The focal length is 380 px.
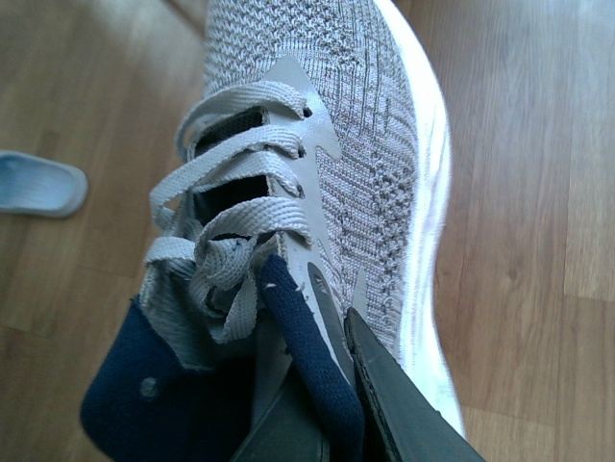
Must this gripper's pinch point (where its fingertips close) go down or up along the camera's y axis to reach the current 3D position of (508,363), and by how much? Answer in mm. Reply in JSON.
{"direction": "down", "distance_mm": 127}

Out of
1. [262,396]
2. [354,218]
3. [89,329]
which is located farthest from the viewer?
[89,329]

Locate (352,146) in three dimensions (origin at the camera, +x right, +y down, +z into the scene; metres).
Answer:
(0.014, -0.028, 0.122)

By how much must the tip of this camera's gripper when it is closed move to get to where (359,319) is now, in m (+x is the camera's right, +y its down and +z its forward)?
(0.004, -0.004, -0.016)

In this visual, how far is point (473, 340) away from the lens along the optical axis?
45.6cm

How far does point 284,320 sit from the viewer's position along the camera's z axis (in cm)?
6.9

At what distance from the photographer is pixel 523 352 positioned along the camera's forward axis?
17.48 inches

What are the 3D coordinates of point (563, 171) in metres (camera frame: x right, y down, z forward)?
(0.321, -0.080, 0.476)

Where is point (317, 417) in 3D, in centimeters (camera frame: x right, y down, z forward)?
(0.2, 2.9, 6.1)

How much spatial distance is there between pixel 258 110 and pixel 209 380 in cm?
7.6

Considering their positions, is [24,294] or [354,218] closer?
[354,218]

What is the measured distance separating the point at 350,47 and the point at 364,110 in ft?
0.09

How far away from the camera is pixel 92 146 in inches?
25.76

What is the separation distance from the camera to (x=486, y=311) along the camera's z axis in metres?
0.46

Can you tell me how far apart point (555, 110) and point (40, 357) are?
2.731 feet

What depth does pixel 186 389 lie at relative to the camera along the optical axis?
9.7 cm

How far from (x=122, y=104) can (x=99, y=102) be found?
0.154 feet

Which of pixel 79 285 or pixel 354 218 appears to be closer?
pixel 354 218

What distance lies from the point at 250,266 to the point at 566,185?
518 millimetres

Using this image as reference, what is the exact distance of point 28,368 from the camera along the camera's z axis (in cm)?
60.0

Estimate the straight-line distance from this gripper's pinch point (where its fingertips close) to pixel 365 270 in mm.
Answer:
21

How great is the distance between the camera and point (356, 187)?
0.389ft

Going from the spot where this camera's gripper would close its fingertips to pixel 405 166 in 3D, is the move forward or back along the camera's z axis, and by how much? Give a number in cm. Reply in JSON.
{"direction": "forward", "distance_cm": 3.6}

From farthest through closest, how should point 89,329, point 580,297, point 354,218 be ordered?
point 89,329
point 580,297
point 354,218

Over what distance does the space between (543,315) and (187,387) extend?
1.545 feet

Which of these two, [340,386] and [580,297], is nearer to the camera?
[340,386]

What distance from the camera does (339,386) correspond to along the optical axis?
64 mm
